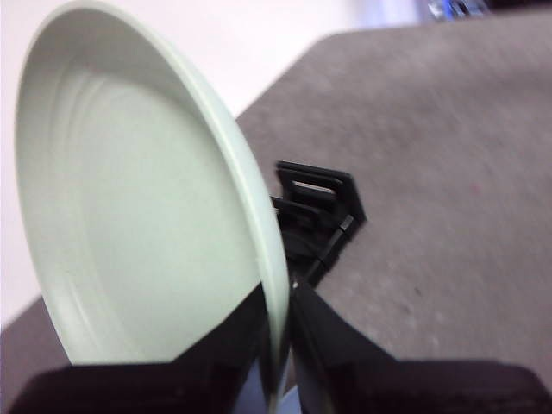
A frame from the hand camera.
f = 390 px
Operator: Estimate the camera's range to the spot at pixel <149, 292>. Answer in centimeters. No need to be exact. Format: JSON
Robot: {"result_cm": 19}
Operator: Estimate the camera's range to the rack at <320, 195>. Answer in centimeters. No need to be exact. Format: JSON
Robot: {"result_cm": 50}
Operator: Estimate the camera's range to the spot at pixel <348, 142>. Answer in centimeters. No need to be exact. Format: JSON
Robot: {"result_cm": 64}
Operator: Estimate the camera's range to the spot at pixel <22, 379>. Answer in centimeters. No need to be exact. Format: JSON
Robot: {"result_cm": 53}
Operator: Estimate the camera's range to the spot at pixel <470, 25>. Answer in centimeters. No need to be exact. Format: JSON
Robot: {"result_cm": 77}
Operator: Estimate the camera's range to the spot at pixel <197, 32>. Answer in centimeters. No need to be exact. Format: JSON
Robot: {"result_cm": 76}
